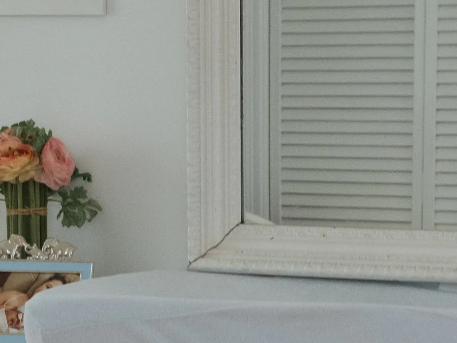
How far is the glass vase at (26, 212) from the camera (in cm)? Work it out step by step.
Edges: (30, 179), (30, 244)
Physical size ≈ 9.0 cm
Size in the image = 244 - 179 = 65 px
Focal length ≈ 1630 px
Distance from the camera = focal length · physical size / size in the image = 1630 · 9.0 / 65 = 225.7 cm
